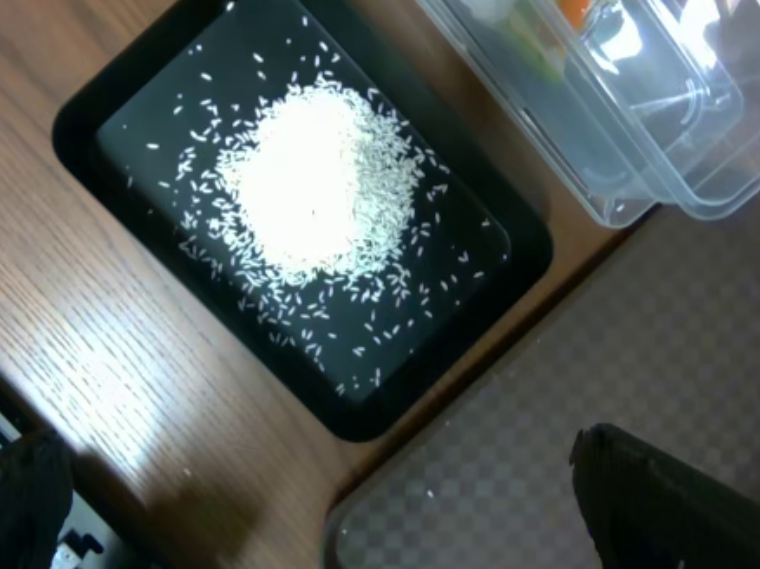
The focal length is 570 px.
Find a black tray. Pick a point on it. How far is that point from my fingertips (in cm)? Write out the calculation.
Where the fingertips would meet: pixel (313, 456), depth ≈ 9.5 cm
Black tray: pixel (262, 7), depth ≈ 36.3 cm
Ahead = object depth − fingertip depth = 36.3 − 9.5 = 26.8 cm
Right of the fingertips ≈ -3.6 cm
Down from the fingertips ≈ -19.5 cm
Total distance = √(ahead² + right² + down²) = √(26.8² + (-3.6)² + (-19.5)²) = 33.3 cm
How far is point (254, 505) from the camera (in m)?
0.381
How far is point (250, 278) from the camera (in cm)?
37.1
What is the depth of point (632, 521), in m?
0.080
